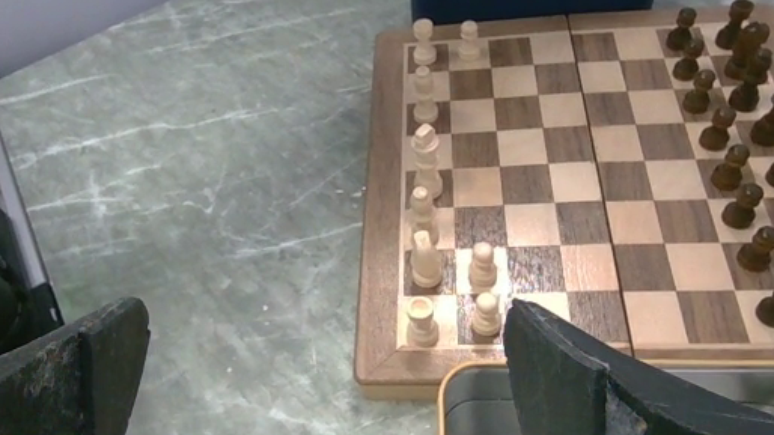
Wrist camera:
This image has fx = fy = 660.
fingertip-to-board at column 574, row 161 lateral offset (centimetres): right by 14.5
the board offset from fingertips along pointing direction (centimetres): 21.6
